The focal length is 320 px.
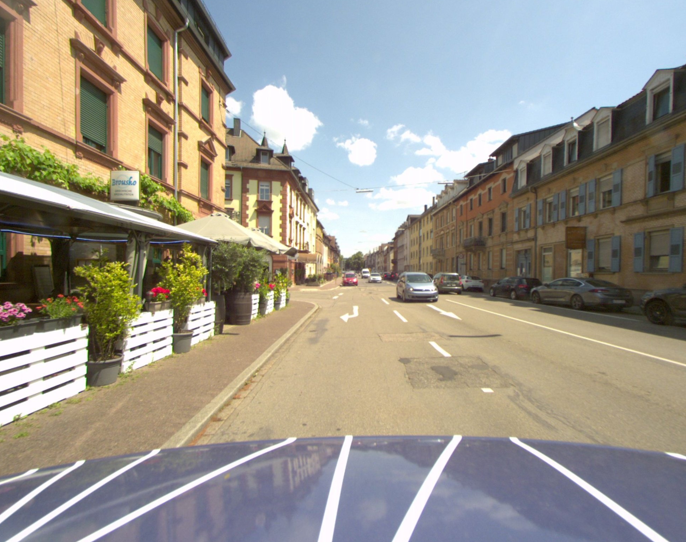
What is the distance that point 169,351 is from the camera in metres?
5.82

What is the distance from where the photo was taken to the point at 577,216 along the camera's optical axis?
64.5ft

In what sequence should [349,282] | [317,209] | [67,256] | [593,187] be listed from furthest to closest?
[317,209], [349,282], [593,187], [67,256]

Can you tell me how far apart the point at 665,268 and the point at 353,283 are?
27.3m

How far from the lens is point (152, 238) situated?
16.4 feet

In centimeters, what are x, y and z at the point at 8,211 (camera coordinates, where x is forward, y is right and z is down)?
(302, -306, -54)

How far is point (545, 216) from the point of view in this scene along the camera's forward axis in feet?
72.7

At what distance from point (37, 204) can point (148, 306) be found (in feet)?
6.30

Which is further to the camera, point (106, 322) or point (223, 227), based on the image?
point (223, 227)

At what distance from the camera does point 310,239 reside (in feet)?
158

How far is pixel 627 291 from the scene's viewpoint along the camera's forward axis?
12713 mm

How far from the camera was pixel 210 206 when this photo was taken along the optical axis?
48.4 ft

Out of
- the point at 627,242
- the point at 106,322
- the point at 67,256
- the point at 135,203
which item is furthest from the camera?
the point at 627,242

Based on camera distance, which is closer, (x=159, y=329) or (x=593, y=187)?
(x=159, y=329)

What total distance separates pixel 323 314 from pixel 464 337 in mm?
6669

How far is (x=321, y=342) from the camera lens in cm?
782

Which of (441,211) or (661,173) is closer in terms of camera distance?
(661,173)

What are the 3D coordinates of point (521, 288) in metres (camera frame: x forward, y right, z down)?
(18.52, 10.46, 1.02)

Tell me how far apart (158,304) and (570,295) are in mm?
15687

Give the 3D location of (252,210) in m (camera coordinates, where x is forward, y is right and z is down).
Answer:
(30.42, -8.49, -5.65)

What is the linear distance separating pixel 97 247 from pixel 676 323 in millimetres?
15200

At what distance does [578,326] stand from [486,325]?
2.84 metres

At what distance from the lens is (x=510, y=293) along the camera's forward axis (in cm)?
1942
